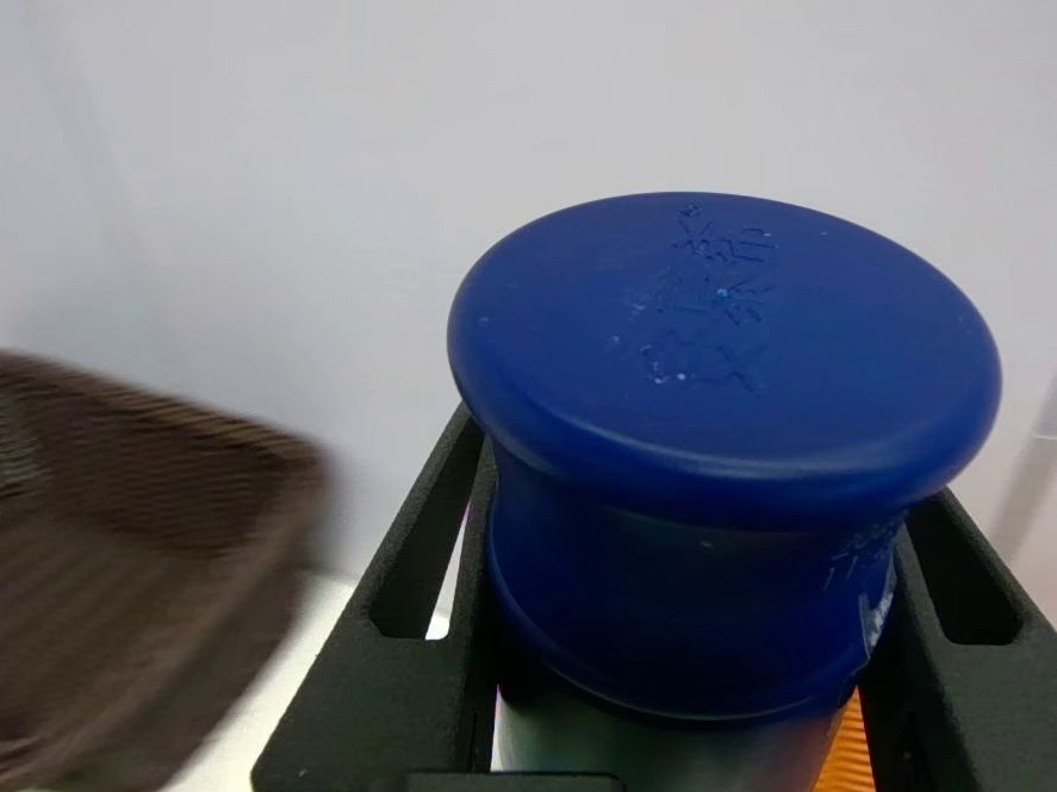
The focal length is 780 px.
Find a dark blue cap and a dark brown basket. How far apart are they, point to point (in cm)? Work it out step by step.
Dark blue cap: pixel (725, 365), depth ≈ 6.3 cm
Dark brown basket: pixel (68, 516), depth ≈ 49.3 cm
Offset across the image ≈ 35.5 cm
Depth offset = 49.3 - 6.3 = 43.0 cm
Straight-line distance = √(offset across the image² + depth offset²) = √(35.5² + 43.0²) = 55.8 cm
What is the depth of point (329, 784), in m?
0.060
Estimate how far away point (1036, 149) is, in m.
0.208
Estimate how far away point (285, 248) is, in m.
0.338
